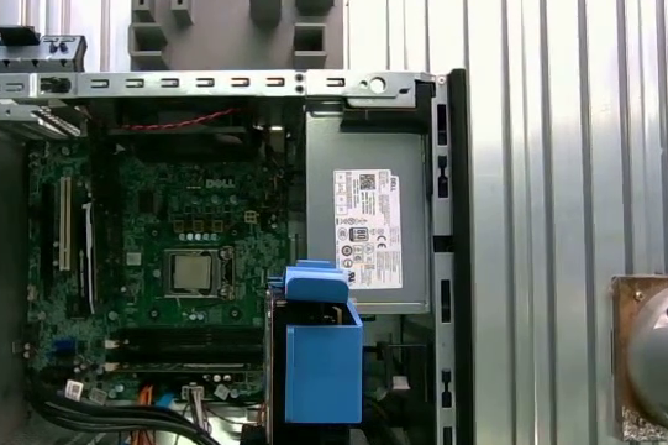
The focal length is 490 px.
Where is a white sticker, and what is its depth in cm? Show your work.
Position in the image: (367, 193)
Edge pixels: (366, 169), (369, 288)
Size in the image = sqrt((369 - 366)^2 + (288 - 169)^2) = 119 px
Physical size: about 7.7 cm
Depth = focal length * physical size / size in the image = 490 * 7.7 / 119 = 31.7 cm
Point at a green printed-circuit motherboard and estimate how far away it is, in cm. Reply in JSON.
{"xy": [152, 256], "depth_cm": 45.5}
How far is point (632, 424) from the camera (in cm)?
46.7
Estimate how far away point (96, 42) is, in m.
0.476
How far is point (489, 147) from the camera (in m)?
0.479
